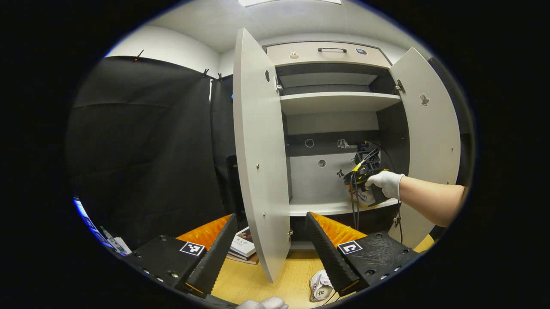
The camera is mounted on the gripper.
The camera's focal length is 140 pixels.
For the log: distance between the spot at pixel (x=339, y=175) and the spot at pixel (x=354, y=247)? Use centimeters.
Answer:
61.1 centimeters
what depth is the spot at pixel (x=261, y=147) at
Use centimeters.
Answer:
24.1 centimeters
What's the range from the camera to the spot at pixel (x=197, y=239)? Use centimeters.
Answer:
8.1 centimeters
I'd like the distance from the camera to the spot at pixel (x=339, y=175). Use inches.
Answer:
24.1 inches
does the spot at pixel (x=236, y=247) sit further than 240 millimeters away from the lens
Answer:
Yes
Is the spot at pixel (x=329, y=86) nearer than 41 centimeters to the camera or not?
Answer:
No
